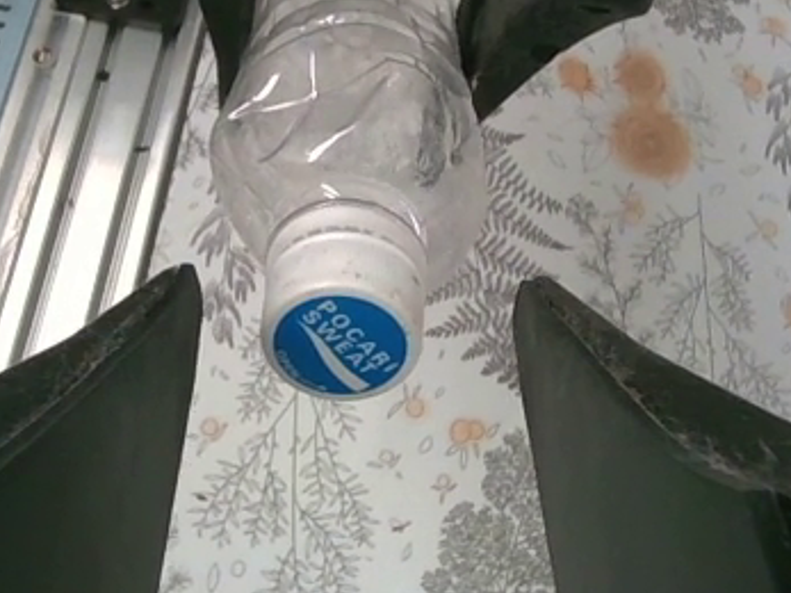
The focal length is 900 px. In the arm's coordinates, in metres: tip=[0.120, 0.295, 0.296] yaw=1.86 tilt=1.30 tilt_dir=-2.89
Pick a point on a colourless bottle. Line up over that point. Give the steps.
Colourless bottle: pixel (349, 126)
Going straight down, the gripper lands at: (350, 305)
Offset right in the picture ≈ 0.001 m
Offset up in the picture ≈ 0.043 m
Picture right, in the arm's axes = (cos(yaw), sin(yaw)) = (cos(1.86), sin(1.86)) = (-0.285, 0.958)
Picture up, in the arm's axes = (-sin(yaw), cos(yaw)) = (-0.958, -0.285)
Move = offset right × picture right + offset up × picture up = 0.001 × (-0.285, 0.958) + 0.043 × (-0.958, -0.285) = (-0.041, -0.011) m
Target = tip + move = (0.120, 0.295) + (-0.041, -0.011) = (0.079, 0.284) m
Length of the move = √((-0.041)² + (-0.011)²) = 0.042 m
Lined up before moving (within 0.02 m)? 0.042 ≥ 0.02, so no
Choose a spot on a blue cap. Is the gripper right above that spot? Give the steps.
Blue cap: pixel (338, 338)
Going straight down, the gripper lands at: (350, 305)
Offset right in the picture ≈ -0.001 m
Offset up in the picture ≈ -0.004 m
Picture right, in the arm's axes = (cos(yaw), sin(yaw)) = (cos(1.86), sin(1.86)) = (-0.285, 0.958)
Picture up, in the arm's axes = (-sin(yaw), cos(yaw)) = (-0.958, -0.285)
Move = offset right × picture right + offset up × picture up = -0.001 × (-0.285, 0.958) + (-0.004) × (-0.958, -0.285) = (0.004, 0.000) m
Target = tip + move = (0.120, 0.295) + (0.004, 0.000) = (0.124, 0.295) m
Length of the move = √(0.004² + 0.000²) = 0.004 m
Lined up (within 0.02 m)? 0.004 < 0.02, so yes
